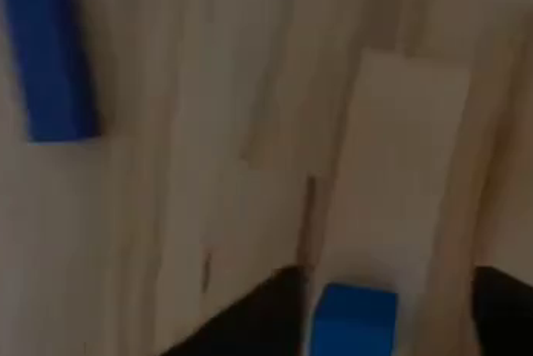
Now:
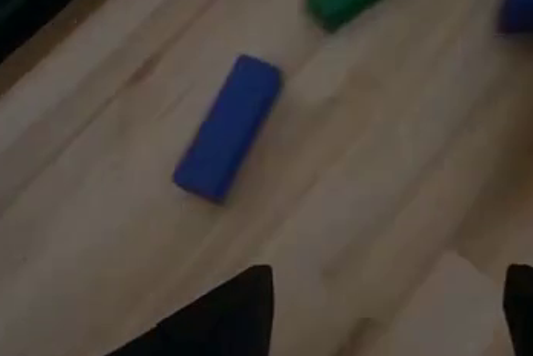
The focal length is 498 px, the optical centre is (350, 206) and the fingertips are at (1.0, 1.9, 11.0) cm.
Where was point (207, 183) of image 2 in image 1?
[65, 126]
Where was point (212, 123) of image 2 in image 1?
[27, 52]
